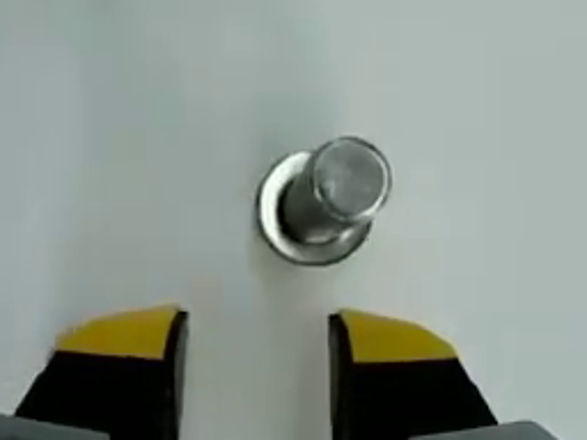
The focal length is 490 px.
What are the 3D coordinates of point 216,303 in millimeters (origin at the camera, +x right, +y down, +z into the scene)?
(-24, 28, 158)

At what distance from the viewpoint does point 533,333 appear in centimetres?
17.0

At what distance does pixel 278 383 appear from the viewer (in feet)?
0.516

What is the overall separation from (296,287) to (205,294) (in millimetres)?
30

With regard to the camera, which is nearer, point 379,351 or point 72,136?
point 379,351

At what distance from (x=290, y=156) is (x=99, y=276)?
75 mm

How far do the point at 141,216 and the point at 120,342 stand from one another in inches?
2.82

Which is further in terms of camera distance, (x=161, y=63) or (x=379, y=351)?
(x=161, y=63)

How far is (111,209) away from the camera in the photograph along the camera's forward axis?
157 millimetres

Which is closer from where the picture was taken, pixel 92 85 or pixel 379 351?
pixel 379 351

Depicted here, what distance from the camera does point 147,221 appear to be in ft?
0.518

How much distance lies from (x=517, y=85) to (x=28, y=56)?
0.196 meters

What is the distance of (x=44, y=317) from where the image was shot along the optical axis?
0.150 meters

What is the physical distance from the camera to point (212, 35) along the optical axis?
0.168 meters

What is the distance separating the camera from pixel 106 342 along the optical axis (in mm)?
93

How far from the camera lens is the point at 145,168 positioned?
0.160 m

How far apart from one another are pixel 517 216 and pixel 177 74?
13.8 centimetres

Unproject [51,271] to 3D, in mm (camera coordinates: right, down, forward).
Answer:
(-81, 21, 152)

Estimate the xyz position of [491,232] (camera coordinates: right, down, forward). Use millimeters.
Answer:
(74, 8, 172)

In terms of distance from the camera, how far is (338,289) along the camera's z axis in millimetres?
163

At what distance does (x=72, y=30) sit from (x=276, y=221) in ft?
0.351
